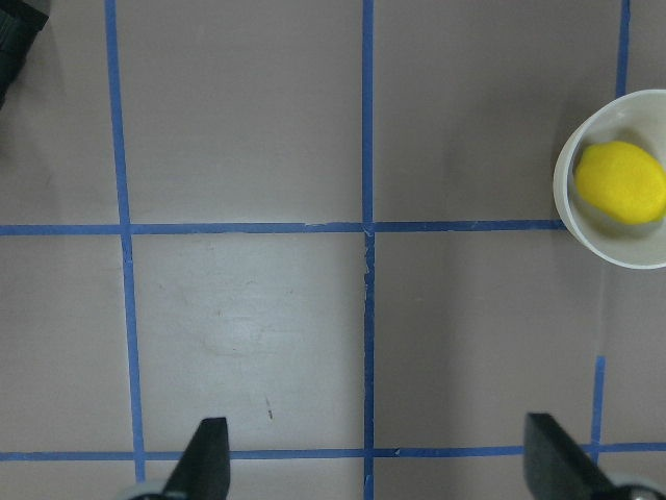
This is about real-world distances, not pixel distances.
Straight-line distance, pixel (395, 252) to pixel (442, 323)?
87 mm.
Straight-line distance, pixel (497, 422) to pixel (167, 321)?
356 mm.
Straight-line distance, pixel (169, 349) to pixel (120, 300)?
69 mm.
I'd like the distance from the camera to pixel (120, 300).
481 mm.
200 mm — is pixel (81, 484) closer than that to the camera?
No.
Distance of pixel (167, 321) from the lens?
484 mm.
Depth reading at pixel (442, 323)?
489 mm.
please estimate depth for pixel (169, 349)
488 mm.
